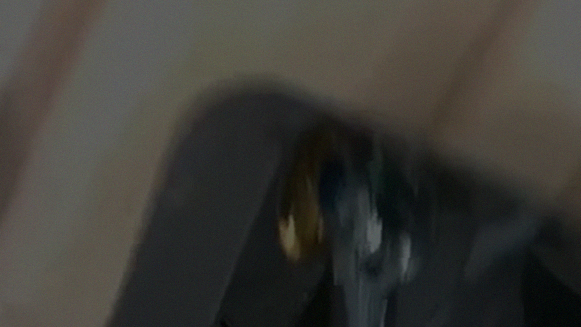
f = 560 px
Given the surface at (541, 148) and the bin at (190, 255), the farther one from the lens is the bin at (190, 255).
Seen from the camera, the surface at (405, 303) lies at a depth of 0.229 metres.
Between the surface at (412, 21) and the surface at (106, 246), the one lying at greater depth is the surface at (106, 246).
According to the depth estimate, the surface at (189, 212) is 0.249 metres from the camera.
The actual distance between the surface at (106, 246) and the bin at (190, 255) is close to 0.040 metres.
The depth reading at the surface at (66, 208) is 0.266 metres.
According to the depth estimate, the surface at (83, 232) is 0.265 metres from the camera.
